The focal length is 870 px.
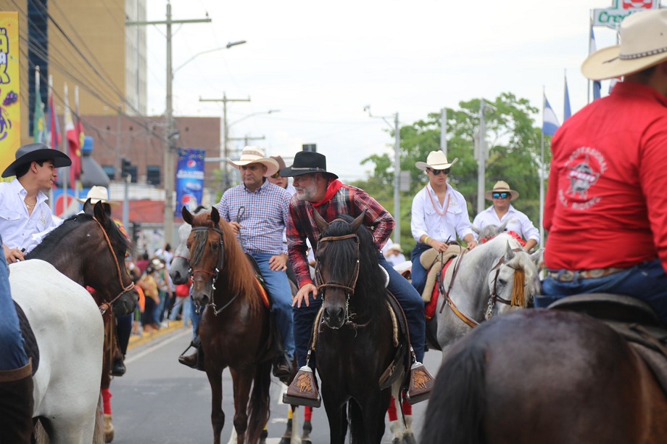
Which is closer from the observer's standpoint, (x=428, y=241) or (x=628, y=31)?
(x=628, y=31)

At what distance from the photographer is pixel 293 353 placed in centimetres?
895

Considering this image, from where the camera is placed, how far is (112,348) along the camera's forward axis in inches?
366

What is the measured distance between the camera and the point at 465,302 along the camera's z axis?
9.22m

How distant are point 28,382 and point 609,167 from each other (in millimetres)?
3018

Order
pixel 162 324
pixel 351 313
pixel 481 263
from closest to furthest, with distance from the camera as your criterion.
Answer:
1. pixel 351 313
2. pixel 481 263
3. pixel 162 324

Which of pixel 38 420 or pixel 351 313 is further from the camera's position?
pixel 351 313

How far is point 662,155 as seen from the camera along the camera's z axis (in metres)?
3.37

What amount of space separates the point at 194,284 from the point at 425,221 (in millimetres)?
3380

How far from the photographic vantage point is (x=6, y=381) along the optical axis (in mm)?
4285

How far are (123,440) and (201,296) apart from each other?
2517 millimetres

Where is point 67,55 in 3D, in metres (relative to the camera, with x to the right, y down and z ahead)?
(-22.68, -14.16, 73.62)

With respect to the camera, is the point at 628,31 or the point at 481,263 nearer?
the point at 628,31

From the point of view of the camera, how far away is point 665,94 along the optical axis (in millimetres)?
3727

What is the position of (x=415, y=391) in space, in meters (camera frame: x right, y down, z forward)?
(0.66, 1.37, 7.02)

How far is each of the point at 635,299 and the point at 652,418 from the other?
490 mm

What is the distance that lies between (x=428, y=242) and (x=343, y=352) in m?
3.47

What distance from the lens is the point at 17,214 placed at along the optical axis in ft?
23.5

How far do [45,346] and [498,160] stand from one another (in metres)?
56.3

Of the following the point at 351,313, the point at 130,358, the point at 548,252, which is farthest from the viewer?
the point at 130,358

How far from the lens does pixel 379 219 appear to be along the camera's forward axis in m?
7.19

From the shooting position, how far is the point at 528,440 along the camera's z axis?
3178 millimetres

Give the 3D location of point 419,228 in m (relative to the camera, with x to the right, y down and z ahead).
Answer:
(1.01, 0.08, 10.16)
